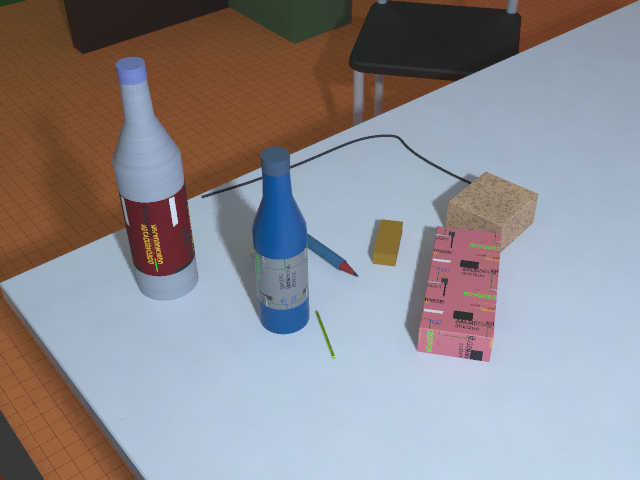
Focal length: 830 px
What would you say the width of the bottle at (152, 192) is (cm)?
approx. 7.4cm
Checking: how far is the block at (387, 242) from my camera right now (cm)?
approx. 106.6cm
In three-dimensional space, how far apart are the block at (387, 242) and the bottle at (152, 192) (cm)?
approx. 31.8cm
I'd like to know the distance between the box at (493, 208) and the marker at (329, 255). (Unit: cm)
approx. 22.1cm
